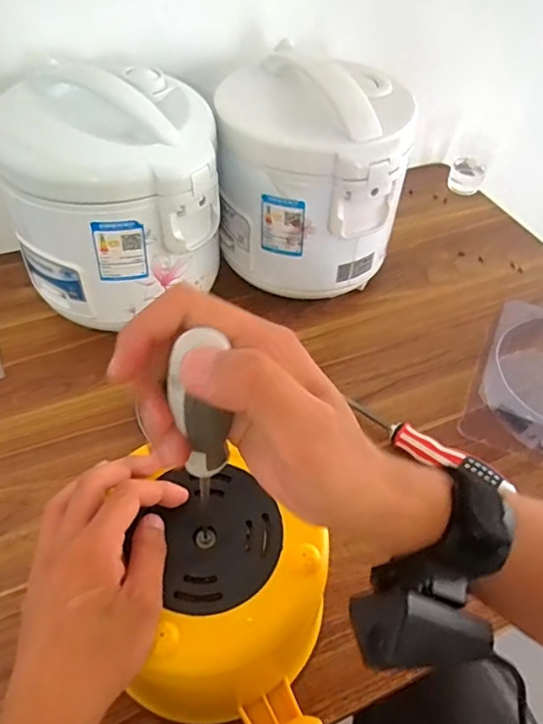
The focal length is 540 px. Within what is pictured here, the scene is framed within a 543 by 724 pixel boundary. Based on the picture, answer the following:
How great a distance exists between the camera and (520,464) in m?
0.505

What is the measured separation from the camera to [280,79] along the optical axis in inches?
22.84

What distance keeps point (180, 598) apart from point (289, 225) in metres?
0.368

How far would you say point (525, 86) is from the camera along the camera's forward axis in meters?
1.092

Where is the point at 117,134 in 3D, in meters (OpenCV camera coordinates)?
(-0.142, -0.210, 0.501)

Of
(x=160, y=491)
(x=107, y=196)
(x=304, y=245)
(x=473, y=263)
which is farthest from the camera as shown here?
(x=473, y=263)

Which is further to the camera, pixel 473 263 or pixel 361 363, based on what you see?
pixel 473 263

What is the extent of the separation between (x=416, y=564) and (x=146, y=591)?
0.464ft

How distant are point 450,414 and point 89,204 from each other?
0.391 meters

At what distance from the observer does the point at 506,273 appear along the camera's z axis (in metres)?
0.708

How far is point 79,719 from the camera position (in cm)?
25.0

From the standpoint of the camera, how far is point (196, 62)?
0.616 metres

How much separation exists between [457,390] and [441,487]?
1.105 feet

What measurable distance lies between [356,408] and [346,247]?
0.563 ft

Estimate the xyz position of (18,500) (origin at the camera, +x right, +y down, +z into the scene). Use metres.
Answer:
(-0.219, 0.120, 0.470)

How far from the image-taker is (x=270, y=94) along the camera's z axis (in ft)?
1.851

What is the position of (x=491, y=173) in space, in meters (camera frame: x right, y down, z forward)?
(0.507, -0.435, 1.251)

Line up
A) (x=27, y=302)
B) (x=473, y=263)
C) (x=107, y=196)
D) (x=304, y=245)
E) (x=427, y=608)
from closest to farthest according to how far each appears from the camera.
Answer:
(x=427, y=608) → (x=107, y=196) → (x=304, y=245) → (x=27, y=302) → (x=473, y=263)

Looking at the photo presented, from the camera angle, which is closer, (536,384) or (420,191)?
(536,384)

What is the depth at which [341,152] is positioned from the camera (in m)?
0.488

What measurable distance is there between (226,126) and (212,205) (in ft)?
0.257

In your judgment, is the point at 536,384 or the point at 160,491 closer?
the point at 160,491

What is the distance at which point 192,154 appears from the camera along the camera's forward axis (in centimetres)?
47.1
